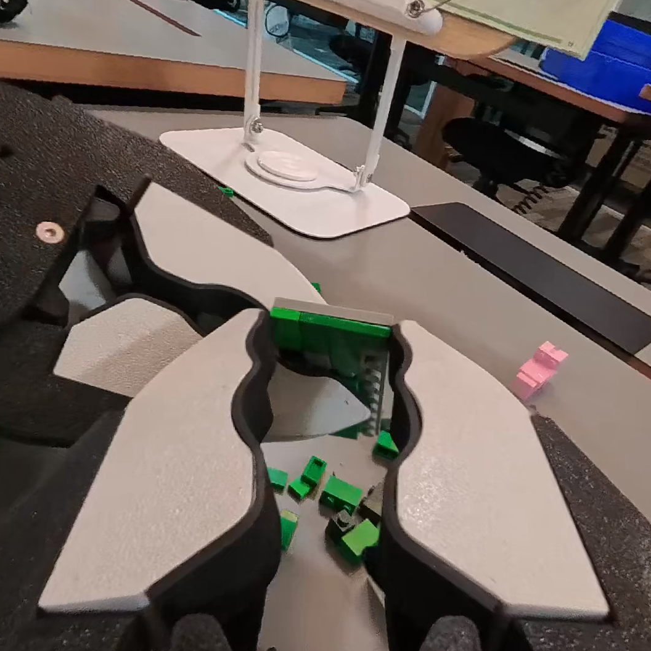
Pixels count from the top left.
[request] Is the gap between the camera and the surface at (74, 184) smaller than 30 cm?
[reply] yes
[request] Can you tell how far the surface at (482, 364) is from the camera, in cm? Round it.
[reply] 33
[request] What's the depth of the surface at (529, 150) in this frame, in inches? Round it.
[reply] 88
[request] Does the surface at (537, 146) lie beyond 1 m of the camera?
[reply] yes
